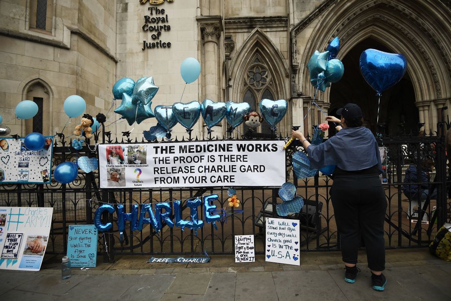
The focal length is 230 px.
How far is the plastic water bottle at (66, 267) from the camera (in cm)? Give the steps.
Edges: (66, 255), (66, 279)
Real span ≈ 32.8 cm
Span in the image = 279 − 255 = 24 px
Distance from the camera = focal length × real span ÷ span in the image = 230 × 32.8 ÷ 24 = 314.3 cm
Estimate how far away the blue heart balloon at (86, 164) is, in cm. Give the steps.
Edges: (77, 164), (97, 164)
Real span ≈ 33.1 cm
Span in the image = 97 − 77 = 20 px
Distance from the camera = focal length × real span ÷ span in the image = 230 × 33.1 ÷ 20 = 380.6 cm
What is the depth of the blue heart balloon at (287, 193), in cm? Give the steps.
Edges: (287, 182), (287, 201)
Real span ≈ 28.8 cm
Span in the image = 201 − 182 = 19 px
Distance from the camera = focal length × real span ÷ span in the image = 230 × 28.8 ÷ 19 = 348.6 cm
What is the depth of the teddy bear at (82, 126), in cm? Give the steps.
Edges: (87, 118), (87, 138)
Real span ≈ 31.9 cm
Span in the image = 138 − 118 = 20 px
Distance from the camera = focal length × real span ÷ span in the image = 230 × 31.9 ÷ 20 = 366.9 cm
